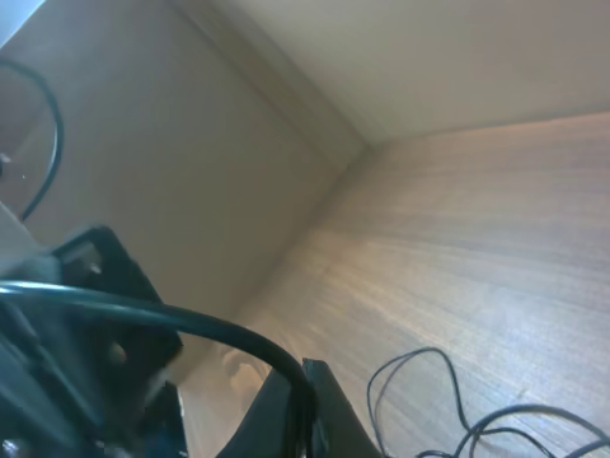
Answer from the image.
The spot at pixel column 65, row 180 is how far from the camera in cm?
roughly 87.7 cm
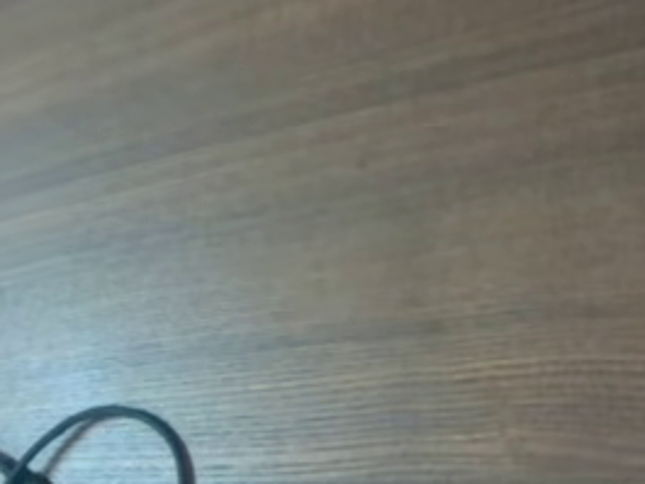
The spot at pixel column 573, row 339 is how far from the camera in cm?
roughly 27.8 cm
